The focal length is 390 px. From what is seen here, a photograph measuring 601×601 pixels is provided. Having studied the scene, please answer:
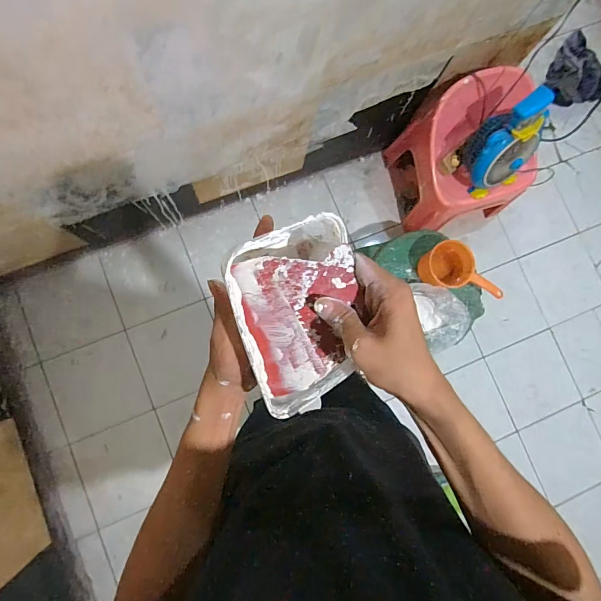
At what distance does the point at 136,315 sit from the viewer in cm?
136.9

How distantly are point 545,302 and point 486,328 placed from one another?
0.787 feet

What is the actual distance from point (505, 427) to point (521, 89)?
1.128 m

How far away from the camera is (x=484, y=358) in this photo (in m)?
1.463

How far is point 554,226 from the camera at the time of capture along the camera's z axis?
4.872ft

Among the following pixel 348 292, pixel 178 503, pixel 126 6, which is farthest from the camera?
pixel 126 6

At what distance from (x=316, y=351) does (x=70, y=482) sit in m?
1.283

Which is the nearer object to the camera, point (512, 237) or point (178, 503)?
point (178, 503)

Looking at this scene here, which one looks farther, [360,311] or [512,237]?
[512,237]

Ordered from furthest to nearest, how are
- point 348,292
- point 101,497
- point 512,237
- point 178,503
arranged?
point 512,237 > point 101,497 > point 178,503 > point 348,292

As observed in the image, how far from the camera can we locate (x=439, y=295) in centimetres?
115.9

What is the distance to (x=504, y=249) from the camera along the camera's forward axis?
1.473 m

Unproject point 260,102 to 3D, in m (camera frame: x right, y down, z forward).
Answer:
(-0.097, -0.480, 0.940)

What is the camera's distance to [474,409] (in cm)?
144.5

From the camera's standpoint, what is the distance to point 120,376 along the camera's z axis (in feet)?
4.397

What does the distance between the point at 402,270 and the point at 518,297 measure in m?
0.590

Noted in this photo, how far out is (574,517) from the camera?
4.698ft

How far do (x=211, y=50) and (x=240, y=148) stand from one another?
38.2 cm

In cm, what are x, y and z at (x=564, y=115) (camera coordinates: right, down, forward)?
(105.4, -73.8, 154.8)

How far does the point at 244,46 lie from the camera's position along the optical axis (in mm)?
757

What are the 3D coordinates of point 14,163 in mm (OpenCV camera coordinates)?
(-605, -290, 820)

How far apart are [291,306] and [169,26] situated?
60.2 cm

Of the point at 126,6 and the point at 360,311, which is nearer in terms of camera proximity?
the point at 360,311
